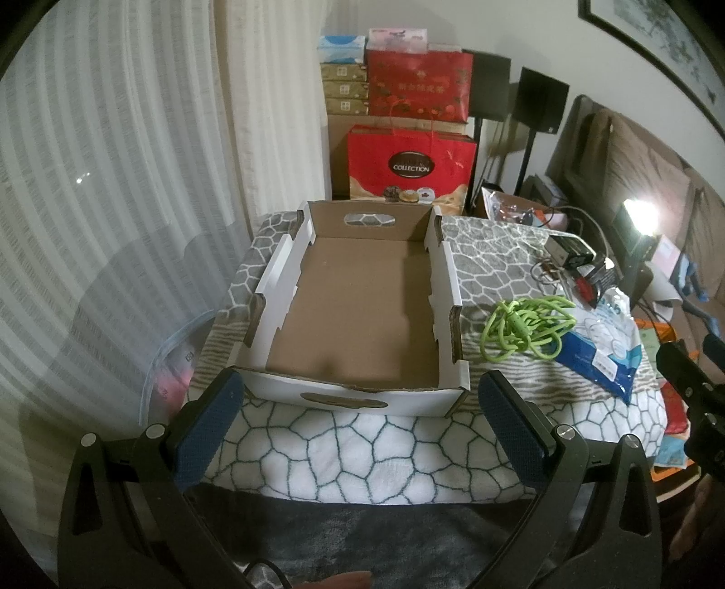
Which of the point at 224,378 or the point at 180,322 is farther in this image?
the point at 180,322

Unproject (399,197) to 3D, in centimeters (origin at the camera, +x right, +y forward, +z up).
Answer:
(10.7, 73.3, 25.9)

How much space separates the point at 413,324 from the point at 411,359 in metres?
0.045

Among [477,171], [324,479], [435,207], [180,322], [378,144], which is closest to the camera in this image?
[324,479]

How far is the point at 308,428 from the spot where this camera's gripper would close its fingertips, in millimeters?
134

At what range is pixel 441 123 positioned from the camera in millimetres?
647

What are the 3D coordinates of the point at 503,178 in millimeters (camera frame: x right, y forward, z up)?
(641, 1061, 508)

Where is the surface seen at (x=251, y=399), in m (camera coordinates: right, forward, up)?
(-0.104, 0.240, -0.103)

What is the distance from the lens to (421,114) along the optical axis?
2.081 ft

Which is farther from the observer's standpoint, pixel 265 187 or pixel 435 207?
pixel 265 187

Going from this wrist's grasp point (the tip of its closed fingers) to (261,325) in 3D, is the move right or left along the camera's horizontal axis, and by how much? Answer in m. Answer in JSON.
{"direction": "left", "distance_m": 0.090}

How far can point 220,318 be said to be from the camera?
312mm

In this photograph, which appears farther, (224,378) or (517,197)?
(517,197)

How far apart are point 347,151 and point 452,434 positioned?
71.9 centimetres

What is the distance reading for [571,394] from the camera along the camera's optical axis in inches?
9.00

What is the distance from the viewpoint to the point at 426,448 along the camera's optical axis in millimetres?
209

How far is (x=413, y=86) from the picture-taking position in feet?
1.889

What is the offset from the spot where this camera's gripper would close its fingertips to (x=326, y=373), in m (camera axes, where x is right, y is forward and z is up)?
(-0.033, 0.132, -0.044)

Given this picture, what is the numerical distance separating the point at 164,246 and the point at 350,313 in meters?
0.346

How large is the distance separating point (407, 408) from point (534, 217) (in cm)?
82.0

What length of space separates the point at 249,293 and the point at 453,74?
0.722 m

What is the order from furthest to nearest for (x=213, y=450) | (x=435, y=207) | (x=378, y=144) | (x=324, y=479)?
(x=378, y=144) → (x=435, y=207) → (x=324, y=479) → (x=213, y=450)

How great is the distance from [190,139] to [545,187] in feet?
3.783

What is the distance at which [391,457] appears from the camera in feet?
0.673

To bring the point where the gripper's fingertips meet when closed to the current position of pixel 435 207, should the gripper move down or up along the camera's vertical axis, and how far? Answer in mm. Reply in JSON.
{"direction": "up", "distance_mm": 148}

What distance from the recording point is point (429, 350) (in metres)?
0.278

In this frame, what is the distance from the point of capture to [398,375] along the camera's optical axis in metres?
0.261
